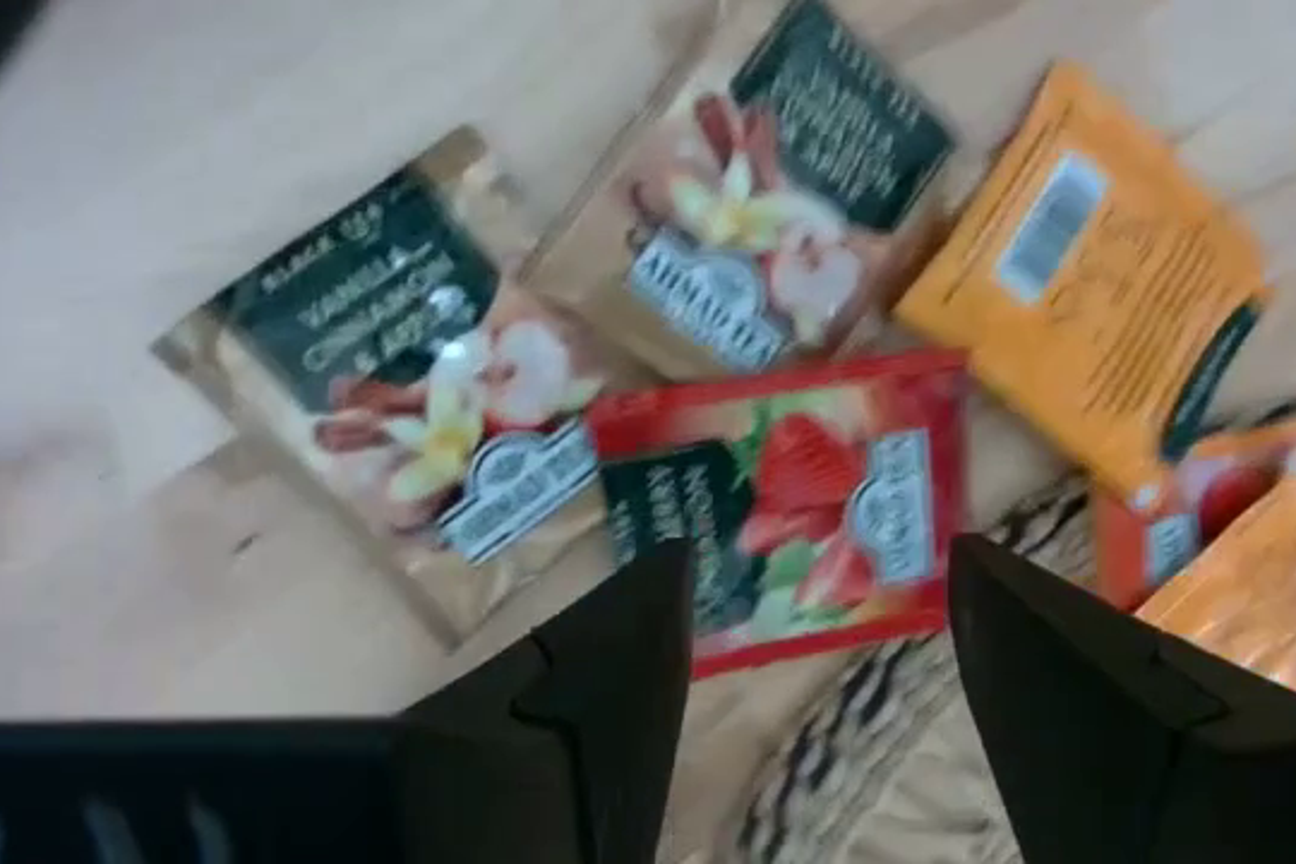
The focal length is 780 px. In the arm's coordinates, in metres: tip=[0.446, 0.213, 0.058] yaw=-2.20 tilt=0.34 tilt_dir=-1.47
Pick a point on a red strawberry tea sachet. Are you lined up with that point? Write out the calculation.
Red strawberry tea sachet: pixel (790, 466)
Spot straight below the gripper: (745, 504)
Gap right in the image ≈ 0.009 m
Gap up in the image ≈ 0.008 m
Image right, in the arm's axes = (cos(yaw), sin(yaw)) = (cos(-2.20), sin(-2.20)) = (-0.589, -0.808)
Image up, in the arm's axes = (-sin(yaw), cos(yaw)) = (0.808, -0.589)
Move = gap right × image right + gap up × image up = 0.009 × (-0.589, -0.808) + 0.008 × (0.808, -0.589) = (0.001, -0.012) m
Target = tip + move = (0.446, 0.213) + (0.001, -0.012) = (0.447, 0.201) m
Length of the move = √(0.001² + (-0.012)²) = 0.012 m
Lined up (within 0.02 m)? 0.012 < 0.02, so yes
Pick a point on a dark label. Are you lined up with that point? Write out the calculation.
Dark label: pixel (865, 145)
Spot straight below the gripper: (745, 504)
Gap right in the image ≈ 0.024 m
Gap up in the image ≈ 0.071 m
Image right, in the arm's axes = (cos(yaw), sin(yaw)) = (cos(-2.20), sin(-2.20)) = (-0.589, -0.808)
Image up, in the arm's axes = (-sin(yaw), cos(yaw)) = (0.808, -0.589)
Move = gap right × image right + gap up × image up = 0.024 × (-0.589, -0.808) + 0.071 × (0.808, -0.589) = (0.043, -0.061) m
Target = tip + move = (0.446, 0.213) + (0.043, -0.061) = (0.489, 0.152) m
Length of the move = √(0.043² + (-0.061)²) = 0.075 m
Lined up (within 0.02 m)? 0.075 ≥ 0.02, so no
